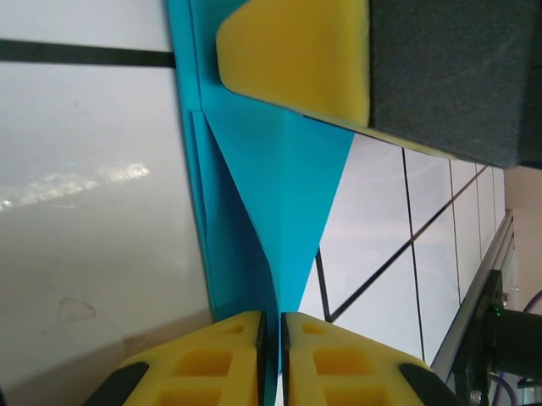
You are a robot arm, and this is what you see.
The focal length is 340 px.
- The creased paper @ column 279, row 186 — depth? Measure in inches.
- 4.3 in
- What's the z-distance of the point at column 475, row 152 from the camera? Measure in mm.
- 67 mm
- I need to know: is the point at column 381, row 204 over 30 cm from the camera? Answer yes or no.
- no
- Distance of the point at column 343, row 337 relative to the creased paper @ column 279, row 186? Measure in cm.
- 5.2 cm
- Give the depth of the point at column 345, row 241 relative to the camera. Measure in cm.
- 14.7 cm
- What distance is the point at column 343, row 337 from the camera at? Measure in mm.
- 73 mm
